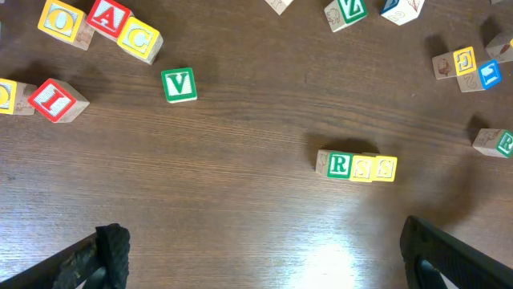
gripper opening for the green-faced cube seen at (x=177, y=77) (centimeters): 3
